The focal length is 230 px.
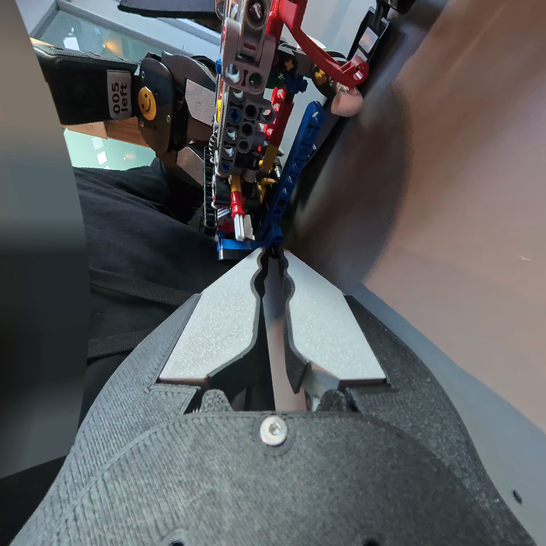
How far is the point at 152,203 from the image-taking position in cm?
32.2

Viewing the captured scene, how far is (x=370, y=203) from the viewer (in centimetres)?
10.6

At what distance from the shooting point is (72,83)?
163mm

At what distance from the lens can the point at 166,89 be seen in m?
0.199

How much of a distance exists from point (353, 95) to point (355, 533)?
0.473ft

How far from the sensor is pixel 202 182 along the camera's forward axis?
0.749 ft

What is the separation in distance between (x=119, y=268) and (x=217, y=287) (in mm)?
207

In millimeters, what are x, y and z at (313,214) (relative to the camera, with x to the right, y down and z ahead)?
(26, -39, 151)

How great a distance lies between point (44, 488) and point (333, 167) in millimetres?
300

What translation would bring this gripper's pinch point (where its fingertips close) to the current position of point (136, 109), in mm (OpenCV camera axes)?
(-135, -147, 74)

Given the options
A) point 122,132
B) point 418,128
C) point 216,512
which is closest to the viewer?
point 216,512

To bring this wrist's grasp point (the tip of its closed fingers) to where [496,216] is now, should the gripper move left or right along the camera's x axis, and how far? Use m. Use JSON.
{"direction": "right", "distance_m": 0.063}

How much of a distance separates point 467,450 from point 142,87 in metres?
0.312

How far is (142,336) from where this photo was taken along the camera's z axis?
0.226 meters

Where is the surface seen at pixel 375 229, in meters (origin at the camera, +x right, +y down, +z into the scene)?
(0.046, -0.020, 0.102)

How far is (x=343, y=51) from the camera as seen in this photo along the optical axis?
131 millimetres

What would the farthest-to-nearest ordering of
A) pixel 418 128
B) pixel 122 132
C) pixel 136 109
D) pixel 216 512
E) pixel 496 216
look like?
pixel 122 132, pixel 136 109, pixel 418 128, pixel 496 216, pixel 216 512

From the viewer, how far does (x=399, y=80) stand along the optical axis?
0.096 m

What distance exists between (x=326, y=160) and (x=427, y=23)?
0.214ft

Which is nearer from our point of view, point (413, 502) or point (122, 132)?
point (413, 502)

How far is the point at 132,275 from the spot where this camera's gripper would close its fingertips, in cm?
18.4

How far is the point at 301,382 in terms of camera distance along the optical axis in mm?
75

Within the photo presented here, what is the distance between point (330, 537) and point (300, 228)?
0.487ft

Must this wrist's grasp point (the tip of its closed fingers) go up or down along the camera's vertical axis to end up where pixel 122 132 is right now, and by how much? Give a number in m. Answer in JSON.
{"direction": "up", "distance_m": 0.511}

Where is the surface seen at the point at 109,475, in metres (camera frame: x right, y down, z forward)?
(-0.031, 0.038, 0.043)

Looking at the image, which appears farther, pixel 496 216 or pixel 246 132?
pixel 246 132

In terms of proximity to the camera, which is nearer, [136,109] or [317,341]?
[317,341]
